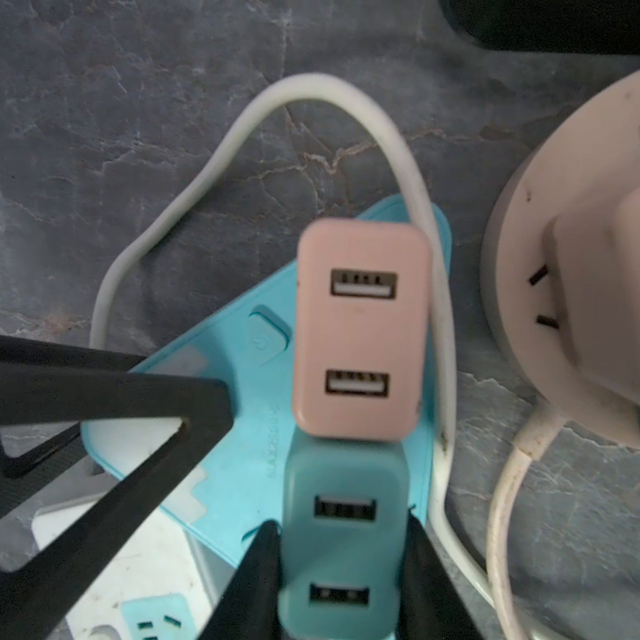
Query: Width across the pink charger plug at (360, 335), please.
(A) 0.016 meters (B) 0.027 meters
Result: B
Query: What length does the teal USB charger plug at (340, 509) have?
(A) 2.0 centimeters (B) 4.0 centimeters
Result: B
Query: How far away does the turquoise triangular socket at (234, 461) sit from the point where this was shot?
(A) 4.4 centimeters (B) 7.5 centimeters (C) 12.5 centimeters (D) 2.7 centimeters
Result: C
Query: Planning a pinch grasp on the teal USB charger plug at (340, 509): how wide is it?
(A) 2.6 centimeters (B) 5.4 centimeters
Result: A
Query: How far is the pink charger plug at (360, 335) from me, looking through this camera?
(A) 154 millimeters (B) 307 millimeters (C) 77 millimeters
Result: C
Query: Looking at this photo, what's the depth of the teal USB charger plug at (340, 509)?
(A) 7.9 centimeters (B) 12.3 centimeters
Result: A
